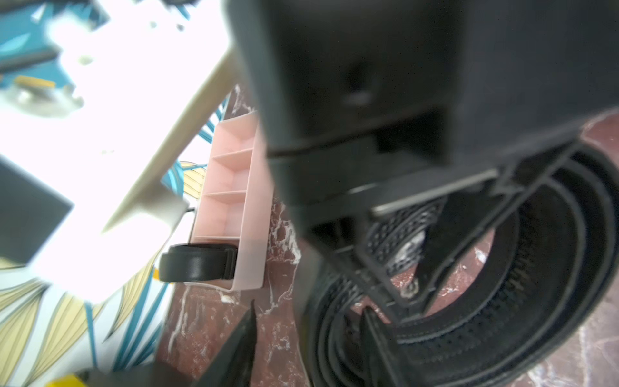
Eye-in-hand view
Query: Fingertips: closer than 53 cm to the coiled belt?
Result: Yes
